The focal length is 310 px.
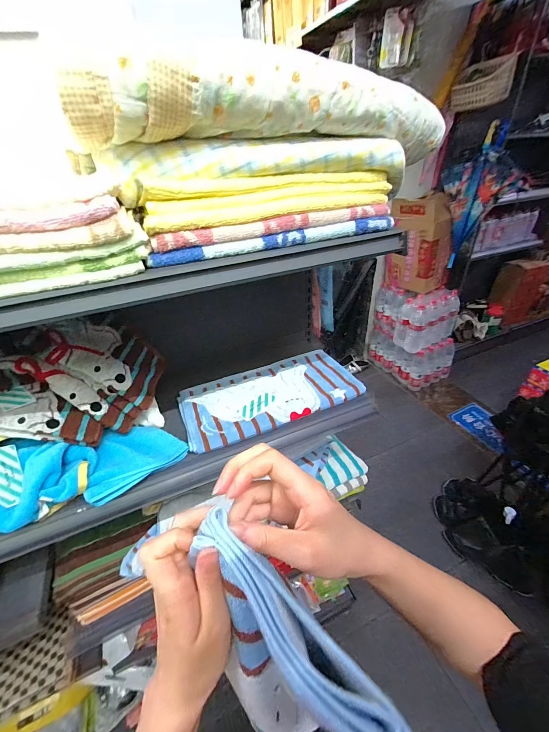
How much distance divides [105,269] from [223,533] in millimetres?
281

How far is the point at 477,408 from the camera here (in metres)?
1.991

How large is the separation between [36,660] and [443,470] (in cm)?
166.9

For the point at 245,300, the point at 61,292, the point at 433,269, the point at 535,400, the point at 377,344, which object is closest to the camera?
the point at 61,292

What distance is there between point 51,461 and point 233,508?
364mm

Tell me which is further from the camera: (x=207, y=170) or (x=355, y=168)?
(x=355, y=168)

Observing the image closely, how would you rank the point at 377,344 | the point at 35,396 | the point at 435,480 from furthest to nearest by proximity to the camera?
the point at 377,344 > the point at 435,480 > the point at 35,396

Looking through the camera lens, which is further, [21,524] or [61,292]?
[21,524]

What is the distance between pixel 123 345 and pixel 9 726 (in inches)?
38.35

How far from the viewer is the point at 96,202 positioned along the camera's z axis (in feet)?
0.951

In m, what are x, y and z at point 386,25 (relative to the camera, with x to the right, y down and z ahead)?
(0.540, -1.634, 1.481)

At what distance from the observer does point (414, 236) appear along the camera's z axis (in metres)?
2.160

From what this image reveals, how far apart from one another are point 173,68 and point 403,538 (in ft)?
5.799

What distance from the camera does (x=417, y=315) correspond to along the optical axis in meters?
2.102

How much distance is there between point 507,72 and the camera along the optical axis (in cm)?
150.6

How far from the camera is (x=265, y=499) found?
23.9cm

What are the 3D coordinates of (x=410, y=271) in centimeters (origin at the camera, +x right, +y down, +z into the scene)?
(97.2, -67.5, 221.2)

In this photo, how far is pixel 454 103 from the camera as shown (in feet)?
5.846

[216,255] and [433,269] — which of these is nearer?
[216,255]

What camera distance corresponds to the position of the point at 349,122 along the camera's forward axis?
0.366m

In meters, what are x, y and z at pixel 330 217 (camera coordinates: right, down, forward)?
(0.073, -0.194, 0.402)

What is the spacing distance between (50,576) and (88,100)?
0.797 meters

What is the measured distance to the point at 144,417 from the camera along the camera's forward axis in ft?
1.914
